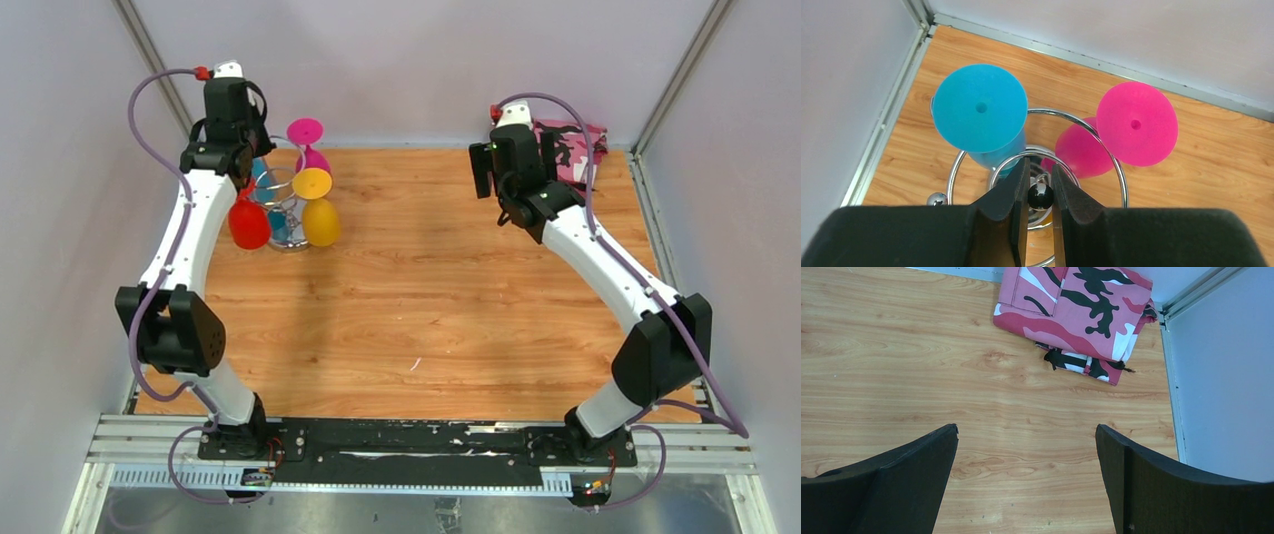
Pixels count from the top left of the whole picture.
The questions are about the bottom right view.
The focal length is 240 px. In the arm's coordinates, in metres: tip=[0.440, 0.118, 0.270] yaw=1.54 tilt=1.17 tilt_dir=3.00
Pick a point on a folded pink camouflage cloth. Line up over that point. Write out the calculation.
Folded pink camouflage cloth: at (1074, 311)
Spot straight below the gripper: (993, 454)
Error right in the picture: about 0.114 m
Error up in the picture: about 0.228 m
Picture right, in the arm's axes = (cos(yaw), sin(yaw)) = (cos(1.54), sin(1.54)) = (0.031, 1.000)
Picture up, in the arm's axes = (-sin(yaw), cos(yaw)) = (-1.000, 0.031)
Move = error right * picture right + error up * picture up = 0.114 * (0.031, 1.000) + 0.228 * (-1.000, 0.031) = (-0.224, 0.121) m
Target = tip + move = (0.440, 0.118) + (-0.224, 0.121) = (0.216, 0.239) m
Distance to move = sqrt((-0.224)^2 + 0.121^2) = 0.255 m
Lined up to begin with (within 0.02 m)? 0.255 >= 0.02, so no
